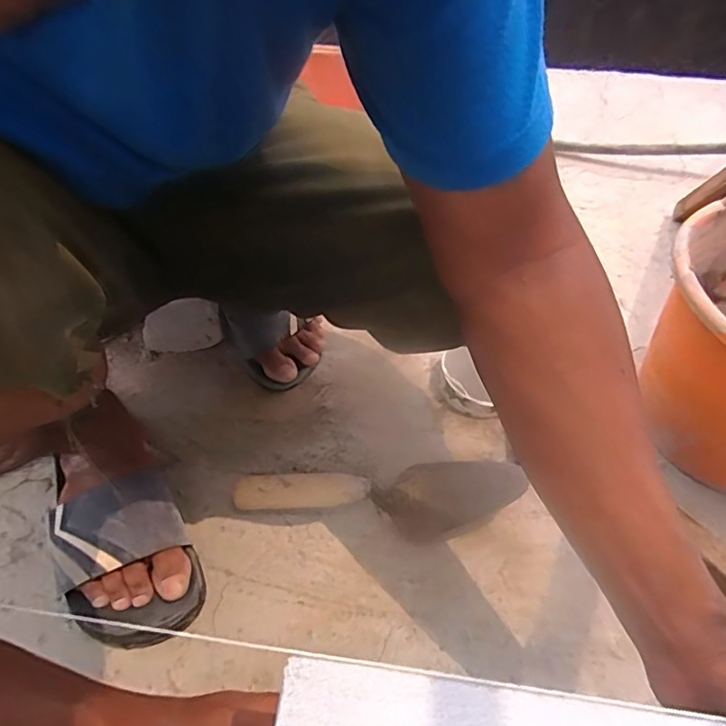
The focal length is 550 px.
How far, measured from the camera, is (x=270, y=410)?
66.6 cm

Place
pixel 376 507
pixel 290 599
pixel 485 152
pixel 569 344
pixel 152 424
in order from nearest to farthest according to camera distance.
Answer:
1. pixel 485 152
2. pixel 569 344
3. pixel 290 599
4. pixel 376 507
5. pixel 152 424

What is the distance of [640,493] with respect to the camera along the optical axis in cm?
32.1

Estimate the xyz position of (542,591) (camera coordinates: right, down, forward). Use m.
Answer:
(0.171, 0.218, 0.520)

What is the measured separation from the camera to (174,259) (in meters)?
0.476

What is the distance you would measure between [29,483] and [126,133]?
0.487 meters

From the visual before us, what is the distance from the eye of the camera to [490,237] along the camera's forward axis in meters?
0.309

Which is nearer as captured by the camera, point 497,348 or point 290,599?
point 497,348

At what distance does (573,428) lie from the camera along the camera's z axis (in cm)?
32.2

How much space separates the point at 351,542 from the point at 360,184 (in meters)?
0.345

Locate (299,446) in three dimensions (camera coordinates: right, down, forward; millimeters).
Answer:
(-73, 96, 628)

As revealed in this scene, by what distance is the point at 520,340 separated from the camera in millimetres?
325

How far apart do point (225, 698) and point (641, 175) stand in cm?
110.3

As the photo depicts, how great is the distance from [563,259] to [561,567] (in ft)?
1.160

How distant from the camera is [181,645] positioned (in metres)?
0.481

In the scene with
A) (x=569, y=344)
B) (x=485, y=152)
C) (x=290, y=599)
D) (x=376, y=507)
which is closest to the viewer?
(x=485, y=152)

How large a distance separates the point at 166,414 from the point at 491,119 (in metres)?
0.529

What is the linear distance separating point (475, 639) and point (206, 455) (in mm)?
340

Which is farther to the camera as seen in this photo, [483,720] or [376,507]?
[376,507]

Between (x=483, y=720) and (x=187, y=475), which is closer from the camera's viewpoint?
(x=483, y=720)

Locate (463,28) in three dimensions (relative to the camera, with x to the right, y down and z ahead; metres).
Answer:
(0.043, -0.142, 0.232)

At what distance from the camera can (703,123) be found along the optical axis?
1259 millimetres

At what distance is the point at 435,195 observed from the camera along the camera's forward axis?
1.019ft
